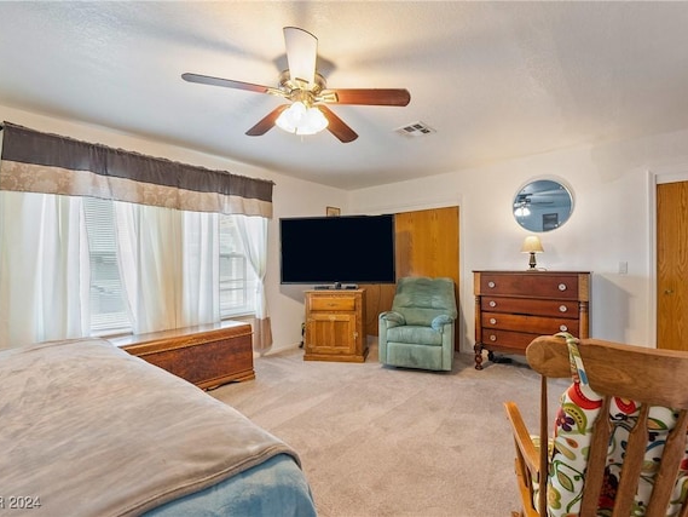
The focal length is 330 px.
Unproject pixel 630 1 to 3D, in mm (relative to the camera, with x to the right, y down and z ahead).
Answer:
(1281, -1143, 1425)

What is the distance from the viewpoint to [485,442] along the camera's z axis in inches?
81.0

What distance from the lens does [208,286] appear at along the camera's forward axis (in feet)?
11.7

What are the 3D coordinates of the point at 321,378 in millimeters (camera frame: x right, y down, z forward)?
(-218, 1183, 3299)

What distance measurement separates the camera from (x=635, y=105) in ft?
7.77

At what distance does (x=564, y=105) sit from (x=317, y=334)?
3.22 metres

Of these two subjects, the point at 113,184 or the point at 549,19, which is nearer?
the point at 549,19

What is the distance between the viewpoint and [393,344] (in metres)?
3.47

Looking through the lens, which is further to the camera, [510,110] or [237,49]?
[510,110]

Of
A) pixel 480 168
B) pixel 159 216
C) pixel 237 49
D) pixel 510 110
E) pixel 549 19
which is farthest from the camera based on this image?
pixel 480 168

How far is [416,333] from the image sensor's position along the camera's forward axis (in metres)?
3.39

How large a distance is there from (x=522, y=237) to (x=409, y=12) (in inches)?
113

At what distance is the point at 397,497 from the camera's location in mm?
1625

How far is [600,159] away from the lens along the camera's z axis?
318cm

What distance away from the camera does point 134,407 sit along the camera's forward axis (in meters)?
1.08

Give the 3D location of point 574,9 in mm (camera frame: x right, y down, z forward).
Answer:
(1061, -1141, 1477)

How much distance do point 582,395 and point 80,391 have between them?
1.61 meters

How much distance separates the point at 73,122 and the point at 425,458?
3584 millimetres

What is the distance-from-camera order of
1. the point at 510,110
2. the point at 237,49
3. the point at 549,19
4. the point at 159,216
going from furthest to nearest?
the point at 159,216, the point at 510,110, the point at 237,49, the point at 549,19

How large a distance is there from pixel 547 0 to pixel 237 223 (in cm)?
327

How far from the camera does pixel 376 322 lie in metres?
5.08

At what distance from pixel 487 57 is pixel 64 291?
3391 mm

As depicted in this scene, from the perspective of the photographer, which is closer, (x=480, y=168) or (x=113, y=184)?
(x=113, y=184)
